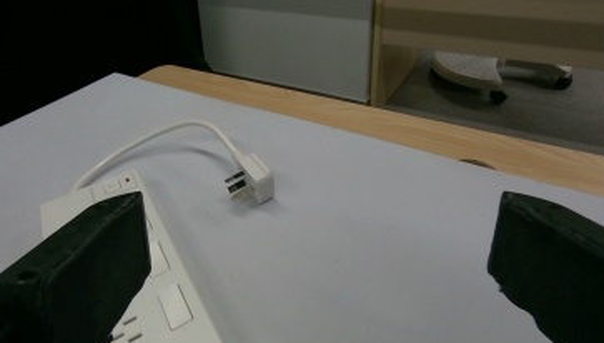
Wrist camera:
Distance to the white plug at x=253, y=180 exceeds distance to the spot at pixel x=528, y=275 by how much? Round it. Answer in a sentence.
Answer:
The white plug at x=253, y=180 is farther by 21 centimeters.
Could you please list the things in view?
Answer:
Power strip, cord, plug, table, gripper fingers, wheeled chair base
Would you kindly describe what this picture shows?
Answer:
A white power strip with its cord and unplugged plug lies on a pale tabletop between two dark gripper fingers, with a wheeled chair base in the background.
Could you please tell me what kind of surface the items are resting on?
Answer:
They are resting on a smooth, pale grey-white surface with wood-coloured furniture beyond it.
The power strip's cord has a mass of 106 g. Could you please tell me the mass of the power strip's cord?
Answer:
106 g
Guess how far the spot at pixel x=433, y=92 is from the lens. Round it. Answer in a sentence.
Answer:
That's 174 centimeters.
